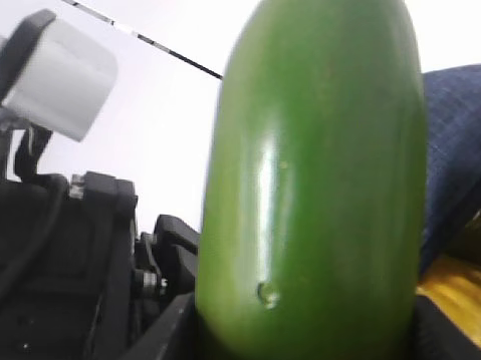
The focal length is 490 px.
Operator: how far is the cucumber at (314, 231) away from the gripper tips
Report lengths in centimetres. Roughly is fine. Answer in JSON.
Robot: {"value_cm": 4}
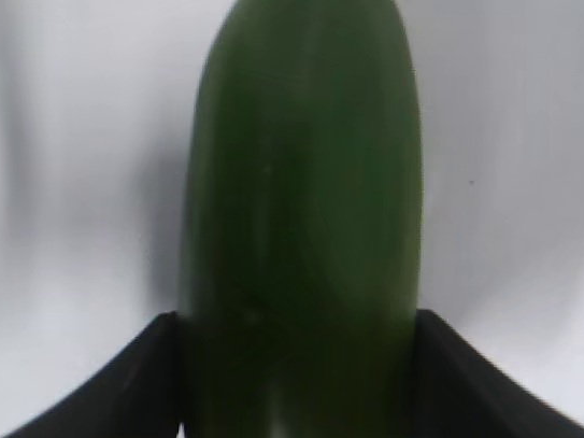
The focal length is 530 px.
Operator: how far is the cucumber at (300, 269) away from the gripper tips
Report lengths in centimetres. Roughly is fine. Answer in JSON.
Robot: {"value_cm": 4}
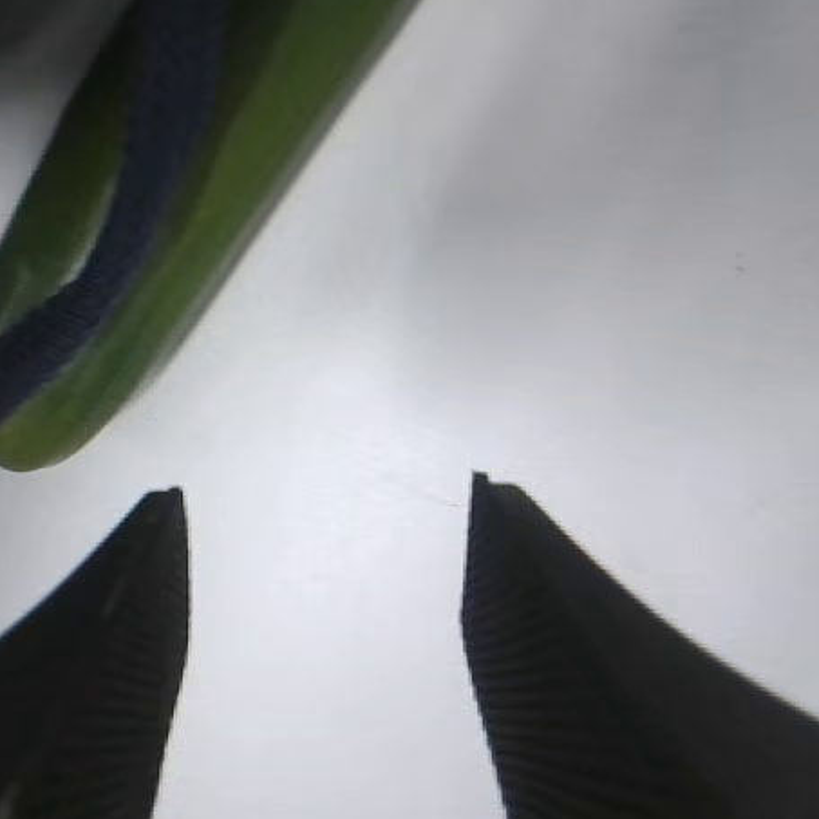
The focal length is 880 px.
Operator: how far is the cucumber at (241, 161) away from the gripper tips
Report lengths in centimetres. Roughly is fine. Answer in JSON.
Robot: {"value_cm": 9}
